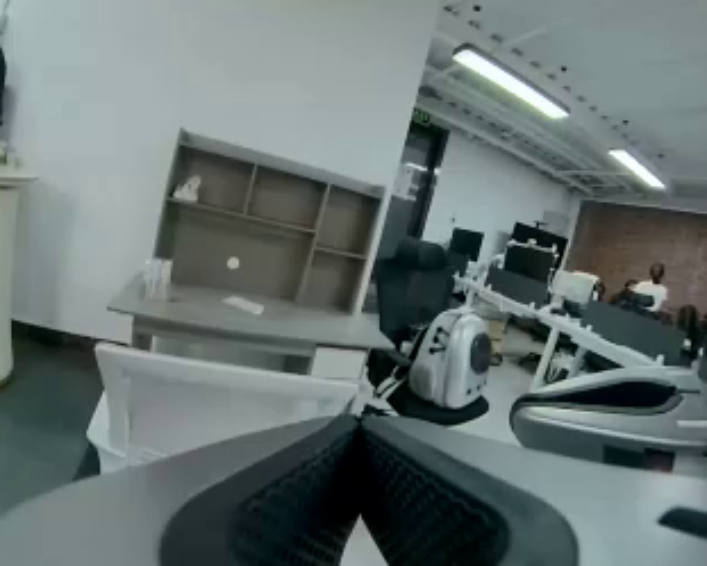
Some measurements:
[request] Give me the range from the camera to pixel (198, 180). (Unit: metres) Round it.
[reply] 1.23m
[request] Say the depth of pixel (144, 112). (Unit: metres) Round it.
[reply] 1.16m
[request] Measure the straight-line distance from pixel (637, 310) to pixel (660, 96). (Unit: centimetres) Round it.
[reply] 209cm
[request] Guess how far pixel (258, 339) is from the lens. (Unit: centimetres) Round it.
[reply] 113cm
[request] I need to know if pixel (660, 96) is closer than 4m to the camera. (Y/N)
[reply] Y
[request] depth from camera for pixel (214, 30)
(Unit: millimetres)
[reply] 1145mm
